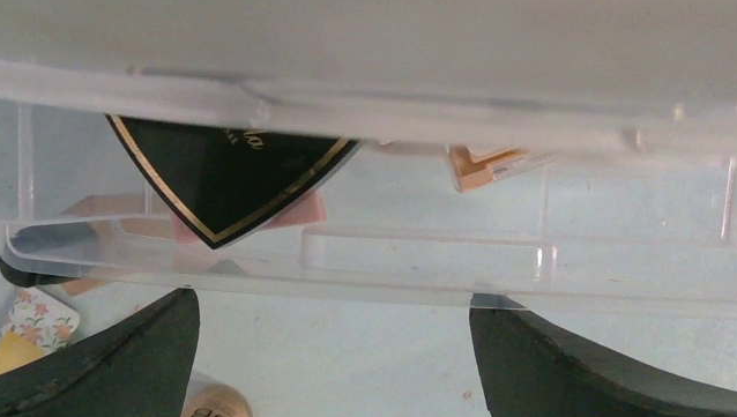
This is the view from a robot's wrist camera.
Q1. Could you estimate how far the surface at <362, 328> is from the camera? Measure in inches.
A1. 10.0 in

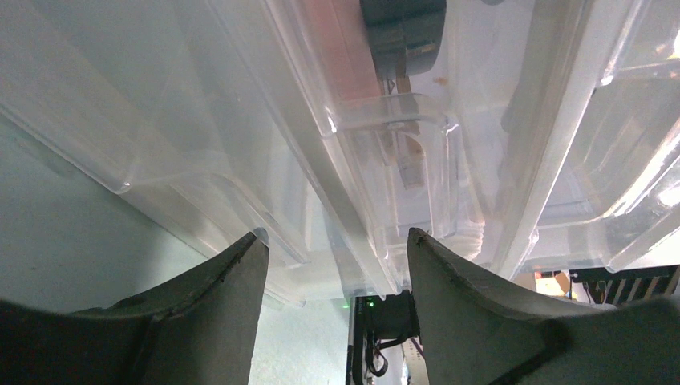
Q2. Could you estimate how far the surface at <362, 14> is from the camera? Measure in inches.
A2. 3.3 in

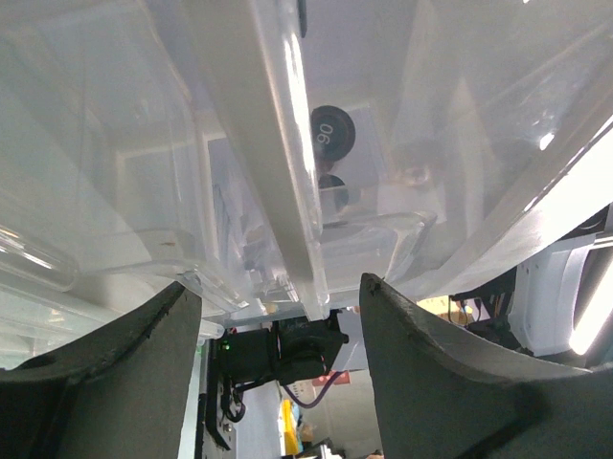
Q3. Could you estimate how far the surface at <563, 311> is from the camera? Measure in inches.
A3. 19.8 in

